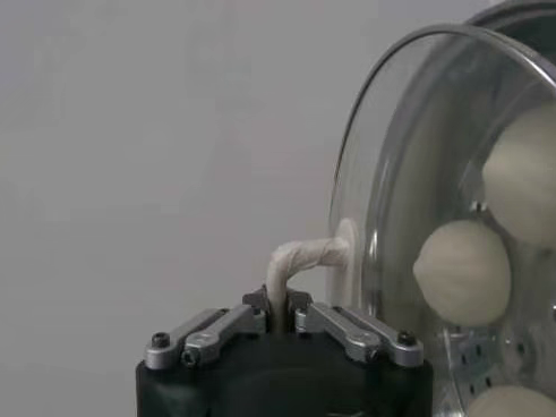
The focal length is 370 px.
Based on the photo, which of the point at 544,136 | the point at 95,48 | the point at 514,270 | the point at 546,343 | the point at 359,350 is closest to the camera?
the point at 359,350

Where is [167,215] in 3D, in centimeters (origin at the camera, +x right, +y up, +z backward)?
(-14.5, -1.0, -47.6)

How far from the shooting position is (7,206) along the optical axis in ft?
1.497

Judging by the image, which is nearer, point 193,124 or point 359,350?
point 359,350

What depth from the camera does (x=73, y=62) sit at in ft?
1.463

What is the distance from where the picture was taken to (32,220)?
1.509ft

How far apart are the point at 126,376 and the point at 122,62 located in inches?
16.31

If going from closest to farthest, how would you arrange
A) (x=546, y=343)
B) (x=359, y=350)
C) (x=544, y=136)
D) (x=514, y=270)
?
1. (x=359, y=350)
2. (x=544, y=136)
3. (x=546, y=343)
4. (x=514, y=270)

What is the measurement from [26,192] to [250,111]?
30.7cm

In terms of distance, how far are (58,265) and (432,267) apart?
0.446 m

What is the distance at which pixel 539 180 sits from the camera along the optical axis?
0.180m

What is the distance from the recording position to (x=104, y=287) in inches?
18.82

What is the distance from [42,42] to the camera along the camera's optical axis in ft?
1.446

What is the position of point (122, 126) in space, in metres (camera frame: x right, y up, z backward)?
(-0.197, 0.104, -0.459)

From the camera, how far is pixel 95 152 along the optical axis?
1.505 feet

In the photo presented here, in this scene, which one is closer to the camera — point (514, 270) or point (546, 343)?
point (546, 343)

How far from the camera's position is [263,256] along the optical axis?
495mm

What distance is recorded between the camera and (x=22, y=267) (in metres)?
0.465

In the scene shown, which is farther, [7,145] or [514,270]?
[7,145]

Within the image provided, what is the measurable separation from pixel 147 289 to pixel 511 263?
406 mm

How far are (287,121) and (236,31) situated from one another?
0.421 feet

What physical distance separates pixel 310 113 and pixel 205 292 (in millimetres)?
272

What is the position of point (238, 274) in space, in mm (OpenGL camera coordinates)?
(-54, -88, -495)
